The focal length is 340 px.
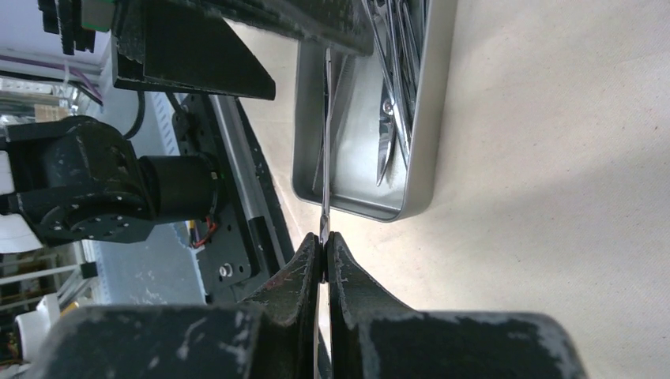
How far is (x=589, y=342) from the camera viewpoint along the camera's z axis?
14.6 cm

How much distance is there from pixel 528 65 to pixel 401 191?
0.09 meters

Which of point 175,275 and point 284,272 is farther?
point 175,275

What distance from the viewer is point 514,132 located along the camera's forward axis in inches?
6.24

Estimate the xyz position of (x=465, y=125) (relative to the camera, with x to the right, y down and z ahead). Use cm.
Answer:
(6.6, -3.4, 17.3)

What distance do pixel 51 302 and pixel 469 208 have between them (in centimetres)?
97.5

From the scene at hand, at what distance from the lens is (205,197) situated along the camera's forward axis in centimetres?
31.6

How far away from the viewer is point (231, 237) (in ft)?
1.04

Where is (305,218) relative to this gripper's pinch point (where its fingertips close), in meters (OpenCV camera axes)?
(-0.019, 0.000, 0.110)

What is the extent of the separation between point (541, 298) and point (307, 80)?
183mm

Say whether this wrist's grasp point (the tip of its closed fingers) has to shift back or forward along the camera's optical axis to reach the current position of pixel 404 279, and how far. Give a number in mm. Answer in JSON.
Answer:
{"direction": "forward", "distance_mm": 57}

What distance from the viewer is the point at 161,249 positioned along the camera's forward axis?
0.44 metres

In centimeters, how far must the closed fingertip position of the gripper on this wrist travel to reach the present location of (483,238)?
8.2

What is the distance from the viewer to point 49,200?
21.7 centimetres

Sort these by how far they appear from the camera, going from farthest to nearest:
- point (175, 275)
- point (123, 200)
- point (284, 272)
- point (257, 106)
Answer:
point (175, 275) → point (257, 106) → point (123, 200) → point (284, 272)

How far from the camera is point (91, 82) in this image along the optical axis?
0.54m

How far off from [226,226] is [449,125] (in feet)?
0.75

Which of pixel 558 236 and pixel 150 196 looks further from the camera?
pixel 150 196

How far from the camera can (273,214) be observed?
11.85 inches

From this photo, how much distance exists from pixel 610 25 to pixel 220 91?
0.17m

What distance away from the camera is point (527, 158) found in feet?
0.51

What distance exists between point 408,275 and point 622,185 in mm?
112

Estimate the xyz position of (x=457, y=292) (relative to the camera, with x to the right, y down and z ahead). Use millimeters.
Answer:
(66, 55, 184)

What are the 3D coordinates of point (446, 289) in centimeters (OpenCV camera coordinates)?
(6.1, 5.4, 18.9)

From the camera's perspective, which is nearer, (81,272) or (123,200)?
(123,200)

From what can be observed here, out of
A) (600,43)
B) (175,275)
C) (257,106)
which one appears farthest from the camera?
(175,275)

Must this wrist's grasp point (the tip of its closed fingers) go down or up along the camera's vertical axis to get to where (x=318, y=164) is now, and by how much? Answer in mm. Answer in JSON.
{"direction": "up", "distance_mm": 39}
